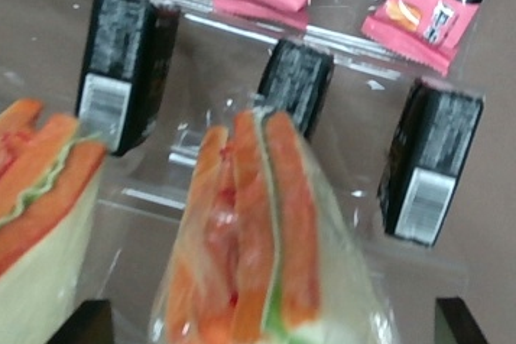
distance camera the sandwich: about 15.2 cm
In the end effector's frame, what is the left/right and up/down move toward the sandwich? left: 0.1 cm, up: 1.0 cm
